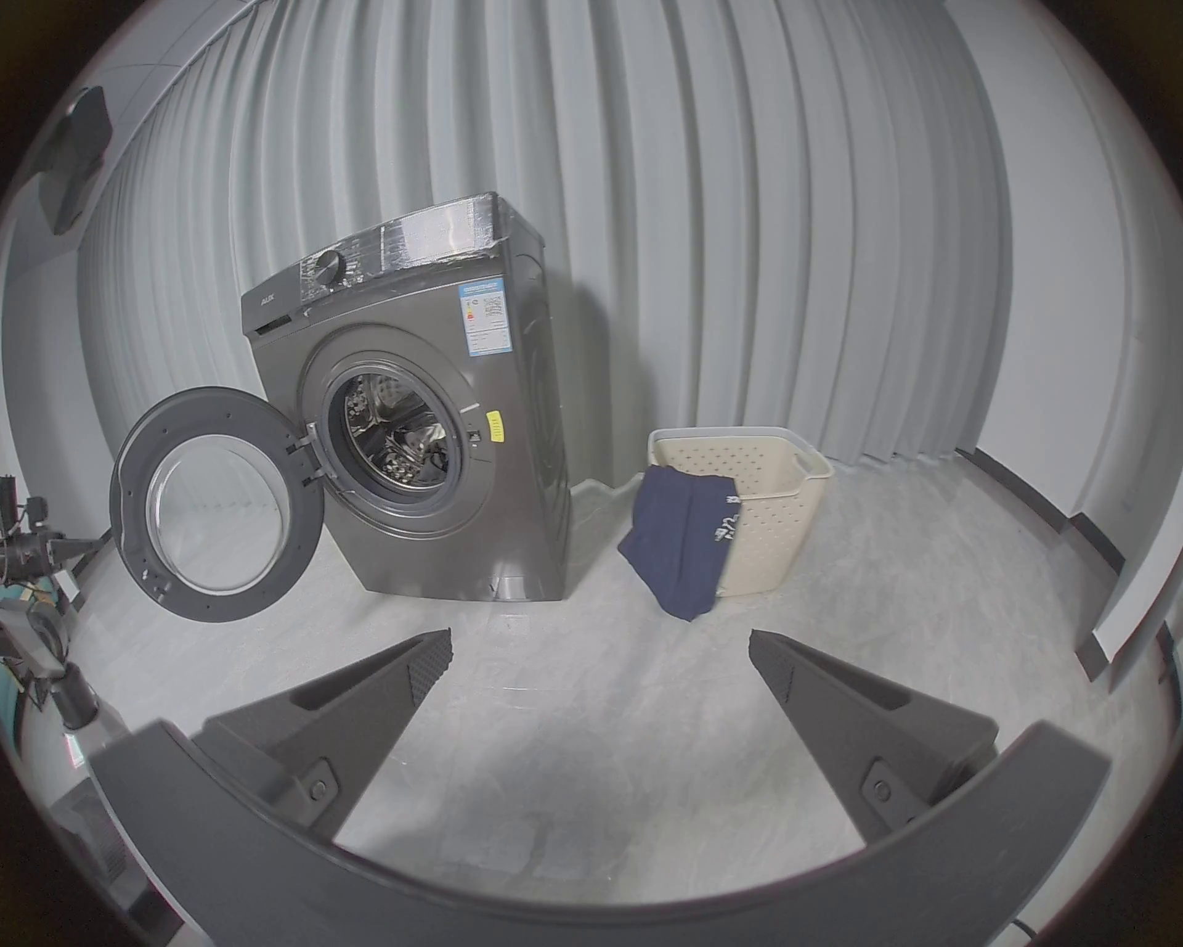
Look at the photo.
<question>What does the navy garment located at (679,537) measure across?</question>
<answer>Around 7.8 inches, I'd say.</answer>
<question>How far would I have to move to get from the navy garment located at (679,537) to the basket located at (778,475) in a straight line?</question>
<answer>~16.4 inches</answer>
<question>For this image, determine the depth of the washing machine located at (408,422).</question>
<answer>The washing machine located at (408,422) sits about 33.5 inches away.</answer>
